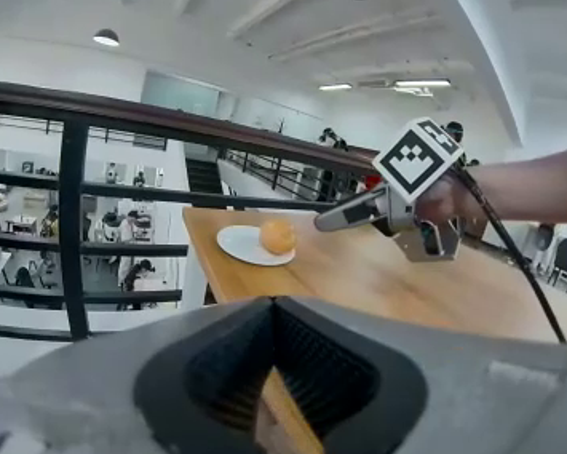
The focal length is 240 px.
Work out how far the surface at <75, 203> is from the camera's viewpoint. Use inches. 19.6 inches, roughly.
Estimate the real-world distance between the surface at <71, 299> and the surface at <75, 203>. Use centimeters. Looks like 31.0 centimeters.
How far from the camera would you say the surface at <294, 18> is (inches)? Depth: 137.2 inches.
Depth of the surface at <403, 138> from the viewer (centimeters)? It's about 24.0 centimeters away.
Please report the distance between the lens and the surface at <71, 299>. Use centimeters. Somewhere near 57.7 centimeters.
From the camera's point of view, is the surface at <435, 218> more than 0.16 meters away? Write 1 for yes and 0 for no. 1
